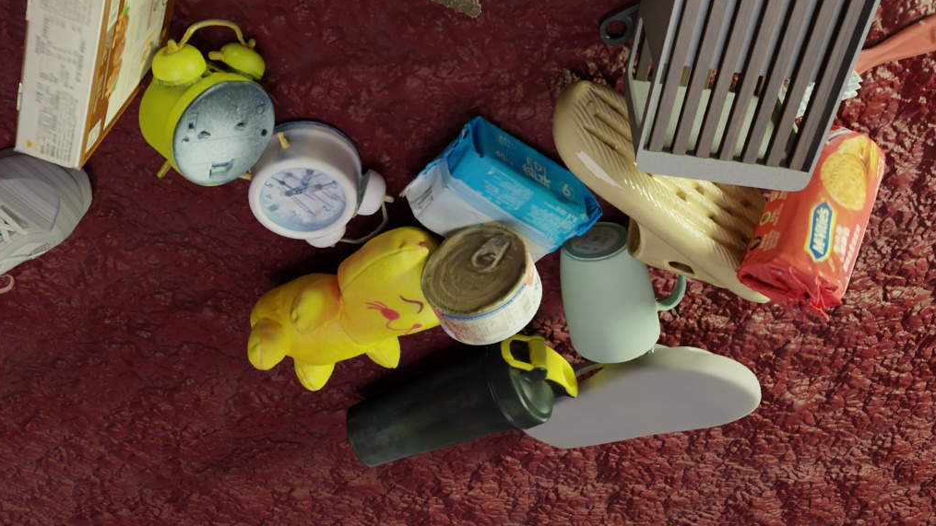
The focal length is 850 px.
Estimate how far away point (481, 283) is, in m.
0.622
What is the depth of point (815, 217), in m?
0.618
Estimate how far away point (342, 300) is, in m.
0.688
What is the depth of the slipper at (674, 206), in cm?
68.2
